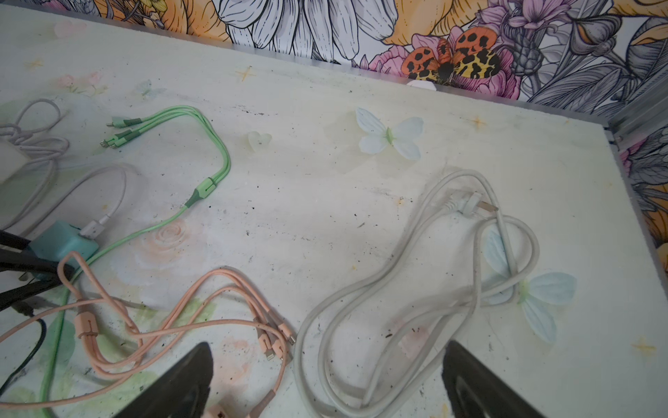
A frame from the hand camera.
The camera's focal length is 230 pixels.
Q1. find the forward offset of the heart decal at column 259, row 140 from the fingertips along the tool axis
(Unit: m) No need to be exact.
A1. 0.28m or so.

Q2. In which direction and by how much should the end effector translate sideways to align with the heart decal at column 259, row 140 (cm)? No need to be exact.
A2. Something like 9cm to the left.

